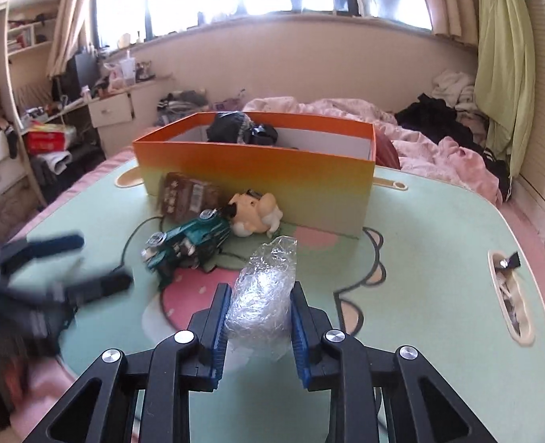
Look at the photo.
**Question:** camera to the point at 142,86 distance pls
I need it in centimeters. Answer in a sentence.
**Answer:** The range from the camera to the point at 142,86 is 107.8 cm.

**Question:** I want to know how far the point at 399,100 is from the point at 142,86. I need it in centimeters. Answer in a sentence.
**Answer:** The estimated distance from the point at 142,86 to the point at 399,100 is 139.8 cm.

**Question:** I want to know how far the point at 90,385 is from the camera. I need it in centimeters. Answer in a sentence.
**Answer:** Seen from the camera, the point at 90,385 lies at a depth of 4.4 cm.

**Question:** Is the camera closer to the point at 186,68 than to the point at 55,250?
**Answer:** No.

**Question:** Where along the depth axis is the point at 399,100, counting from the camera (centimeters)? Answer in a sentence.
**Answer:** The distance between the camera and the point at 399,100 comes out to 106.7 cm.

**Question:** Pick the farther one: the point at 356,264 or the point at 370,361. Answer in a sentence.
**Answer:** Out of the point at 356,264 and the point at 370,361, the one further from the camera is the point at 356,264.

